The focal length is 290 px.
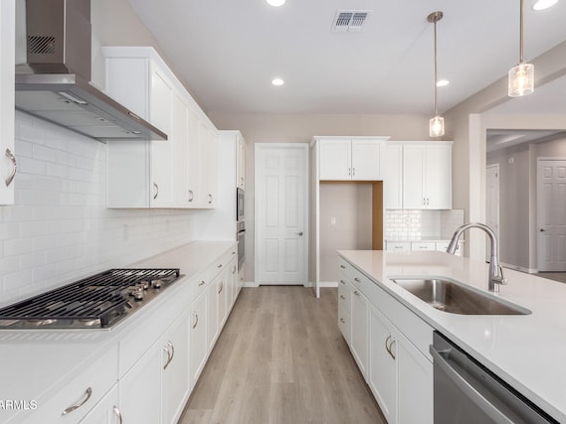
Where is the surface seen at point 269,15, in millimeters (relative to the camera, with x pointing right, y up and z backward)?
(-116, 1654, -2398)

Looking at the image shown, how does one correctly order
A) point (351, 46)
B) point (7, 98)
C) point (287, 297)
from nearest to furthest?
1. point (7, 98)
2. point (351, 46)
3. point (287, 297)

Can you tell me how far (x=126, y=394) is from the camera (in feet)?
3.60

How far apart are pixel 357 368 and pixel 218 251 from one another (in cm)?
169

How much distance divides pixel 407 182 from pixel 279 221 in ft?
7.10

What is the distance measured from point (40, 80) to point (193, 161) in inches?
71.0

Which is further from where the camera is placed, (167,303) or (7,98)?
(167,303)

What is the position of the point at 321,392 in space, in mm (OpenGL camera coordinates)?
(282, -1312, -2062)

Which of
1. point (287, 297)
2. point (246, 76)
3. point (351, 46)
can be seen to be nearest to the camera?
point (351, 46)

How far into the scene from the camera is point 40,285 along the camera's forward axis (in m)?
1.43

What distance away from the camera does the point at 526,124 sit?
465 centimetres

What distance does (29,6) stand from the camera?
1.30 meters

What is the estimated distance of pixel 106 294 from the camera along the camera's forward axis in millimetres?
1381

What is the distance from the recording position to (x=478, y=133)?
13.8 ft

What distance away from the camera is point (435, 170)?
457 cm

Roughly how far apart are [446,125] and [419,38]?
8.26 ft

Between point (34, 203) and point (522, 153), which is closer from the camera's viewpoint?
point (34, 203)

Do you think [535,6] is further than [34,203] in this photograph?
Yes

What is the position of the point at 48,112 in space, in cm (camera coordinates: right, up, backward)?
(-112, 47, -136)

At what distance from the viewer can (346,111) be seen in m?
4.69

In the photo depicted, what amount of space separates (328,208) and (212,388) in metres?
3.35

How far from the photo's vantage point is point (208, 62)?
3.19m

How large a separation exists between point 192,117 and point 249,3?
1109 mm
